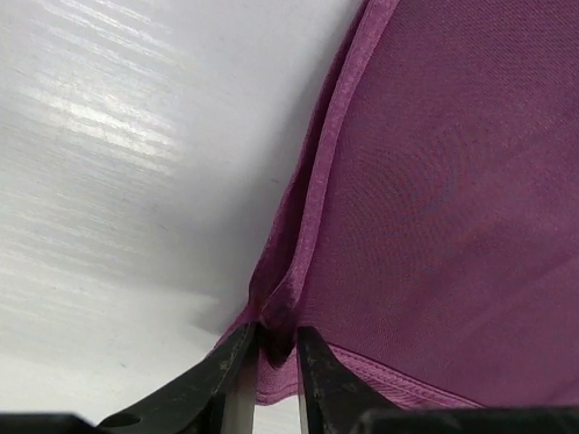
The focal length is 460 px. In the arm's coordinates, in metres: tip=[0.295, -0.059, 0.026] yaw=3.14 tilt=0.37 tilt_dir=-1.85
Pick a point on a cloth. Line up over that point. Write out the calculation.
Cloth: pixel (465, 237)
Going straight down, the gripper lands at: (274, 322)
Error right in the picture: about 0.067 m
Error up in the picture: about 0.024 m
Picture right, in the arm's axes = (cos(yaw), sin(yaw)) = (cos(3.14), sin(3.14)) = (-1.000, 0.002)
Picture up, in the arm's axes = (-sin(yaw), cos(yaw)) = (-0.002, -1.000)
Move = error right * picture right + error up * picture up = 0.067 * (-1.000, 0.002) + 0.024 * (-0.002, -1.000) = (-0.067, -0.024) m
New position = tip + move = (0.295, -0.059) + (-0.067, -0.024) = (0.228, -0.083) m
Distance to move = sqrt((-0.067)^2 + (-0.024)^2) = 0.071 m
Lined up to begin with (within 0.02 m)? 0.071 >= 0.02, so no
